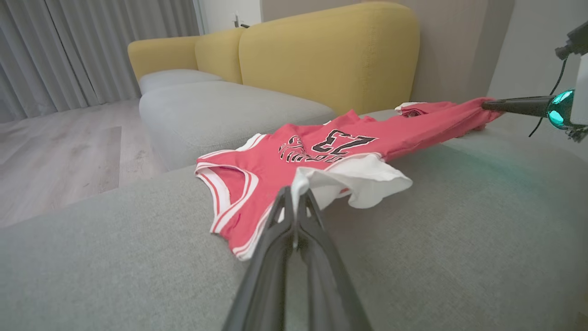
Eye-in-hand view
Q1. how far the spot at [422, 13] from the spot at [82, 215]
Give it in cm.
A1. approx. 112.1 centimeters

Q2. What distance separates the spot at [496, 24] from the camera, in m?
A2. approx. 0.736 meters

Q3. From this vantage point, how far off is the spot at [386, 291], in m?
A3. approx. 0.183 meters

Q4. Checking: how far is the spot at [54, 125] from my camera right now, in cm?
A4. approx. 198.5 centimeters

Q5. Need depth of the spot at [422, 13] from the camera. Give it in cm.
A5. approx. 80.1 centimeters

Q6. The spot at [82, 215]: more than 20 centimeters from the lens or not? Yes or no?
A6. yes

